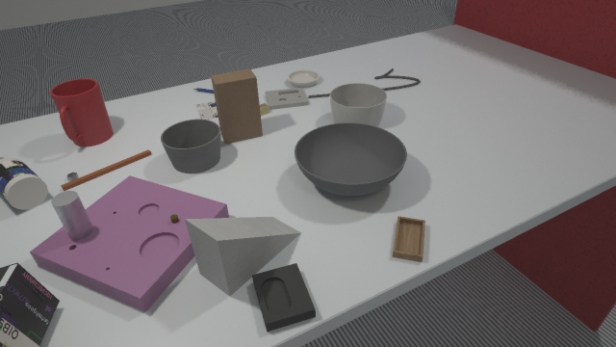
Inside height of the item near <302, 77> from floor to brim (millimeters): 12
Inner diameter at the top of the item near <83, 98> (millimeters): 79
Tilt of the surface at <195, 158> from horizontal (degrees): 81
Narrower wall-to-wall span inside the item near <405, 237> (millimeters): 34
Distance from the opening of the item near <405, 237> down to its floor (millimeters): 8
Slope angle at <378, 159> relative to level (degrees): 39
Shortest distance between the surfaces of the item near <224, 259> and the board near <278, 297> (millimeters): 8
